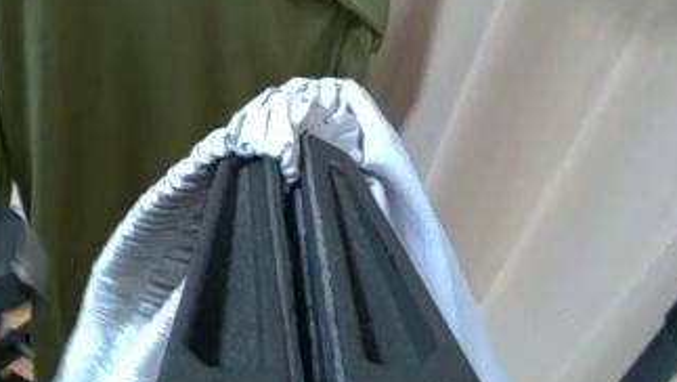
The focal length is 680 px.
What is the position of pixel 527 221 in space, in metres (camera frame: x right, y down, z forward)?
(0.189, 0.031, 0.738)

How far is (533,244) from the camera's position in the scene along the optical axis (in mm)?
749

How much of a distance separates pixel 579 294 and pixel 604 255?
0.054m

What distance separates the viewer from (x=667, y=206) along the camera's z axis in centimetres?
66.5

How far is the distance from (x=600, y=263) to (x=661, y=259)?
54 millimetres

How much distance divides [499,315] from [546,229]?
13.2 centimetres

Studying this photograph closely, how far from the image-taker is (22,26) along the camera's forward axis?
1.711 feet

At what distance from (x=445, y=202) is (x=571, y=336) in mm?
195

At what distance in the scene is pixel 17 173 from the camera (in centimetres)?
59.9

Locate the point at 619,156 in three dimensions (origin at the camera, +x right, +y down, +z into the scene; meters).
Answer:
(0.253, -0.032, 0.667)

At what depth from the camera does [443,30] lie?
684mm

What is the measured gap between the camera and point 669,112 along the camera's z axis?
2.070ft

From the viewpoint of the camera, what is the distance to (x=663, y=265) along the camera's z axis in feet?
2.270

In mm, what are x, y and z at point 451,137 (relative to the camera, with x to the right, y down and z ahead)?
(113, -56, 732)

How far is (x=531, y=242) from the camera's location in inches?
29.47

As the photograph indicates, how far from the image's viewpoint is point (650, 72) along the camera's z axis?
0.623 metres
